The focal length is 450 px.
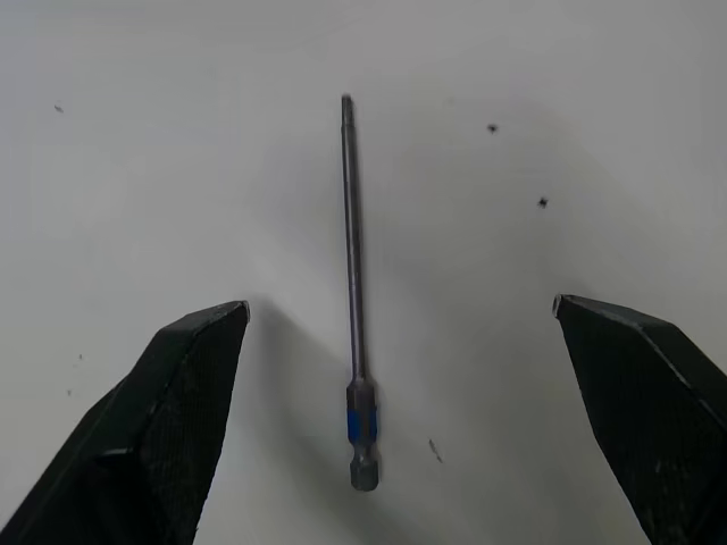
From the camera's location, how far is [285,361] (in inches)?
4.69

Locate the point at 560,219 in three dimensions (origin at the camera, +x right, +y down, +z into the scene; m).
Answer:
(0.058, -0.015, 0.127)

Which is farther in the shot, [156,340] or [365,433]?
[365,433]

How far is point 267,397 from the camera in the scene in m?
0.12

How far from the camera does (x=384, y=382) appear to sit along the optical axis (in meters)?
0.12

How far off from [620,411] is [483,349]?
1.81 inches

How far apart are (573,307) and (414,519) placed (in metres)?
0.07

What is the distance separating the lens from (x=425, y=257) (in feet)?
0.41

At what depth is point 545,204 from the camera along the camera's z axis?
127 millimetres

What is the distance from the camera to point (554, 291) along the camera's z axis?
0.404 ft

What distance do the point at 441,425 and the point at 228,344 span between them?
0.06 metres

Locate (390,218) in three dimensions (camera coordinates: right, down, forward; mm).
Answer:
(9, -15, 125)

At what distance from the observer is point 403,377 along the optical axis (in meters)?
0.12

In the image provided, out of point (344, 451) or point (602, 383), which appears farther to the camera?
point (344, 451)

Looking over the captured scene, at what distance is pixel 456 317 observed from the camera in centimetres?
12.2

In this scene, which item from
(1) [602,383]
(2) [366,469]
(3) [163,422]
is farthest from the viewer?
(2) [366,469]

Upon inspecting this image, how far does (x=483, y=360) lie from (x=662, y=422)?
2.17 inches

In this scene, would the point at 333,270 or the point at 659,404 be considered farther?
the point at 333,270

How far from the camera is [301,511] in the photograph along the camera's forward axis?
115 mm

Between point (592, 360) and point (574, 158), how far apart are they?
0.07 metres

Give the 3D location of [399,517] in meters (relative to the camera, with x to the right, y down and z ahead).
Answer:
(0.011, 0.064, 0.117)

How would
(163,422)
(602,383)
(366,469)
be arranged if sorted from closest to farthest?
(163,422) < (602,383) < (366,469)

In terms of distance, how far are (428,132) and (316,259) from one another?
0.05 meters
